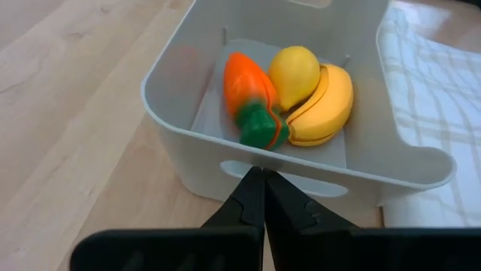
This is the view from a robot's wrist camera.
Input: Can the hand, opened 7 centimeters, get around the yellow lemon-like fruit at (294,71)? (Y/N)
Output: Y
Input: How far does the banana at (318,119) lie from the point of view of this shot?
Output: Maybe 18.1 centimeters.
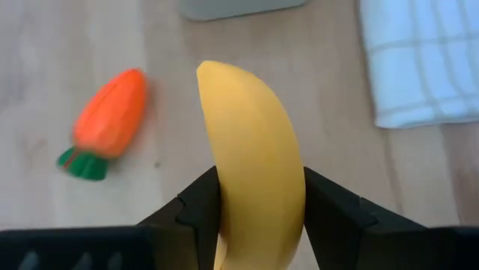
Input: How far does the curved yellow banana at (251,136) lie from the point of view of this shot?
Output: Maybe 8.0 centimeters.
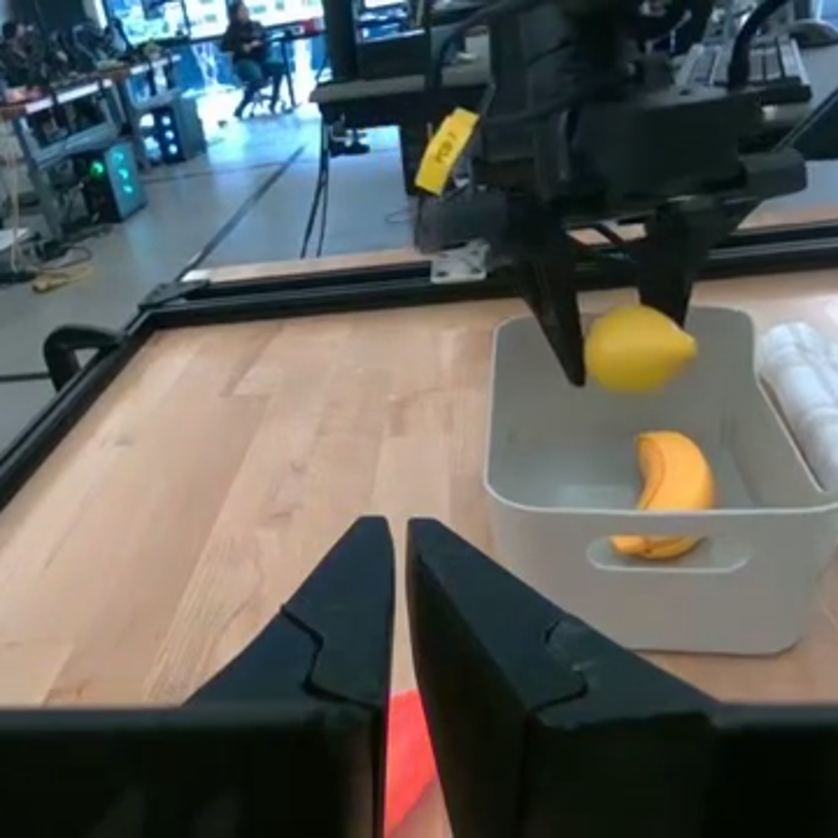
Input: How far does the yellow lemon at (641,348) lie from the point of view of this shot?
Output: Maybe 34.8 centimeters.
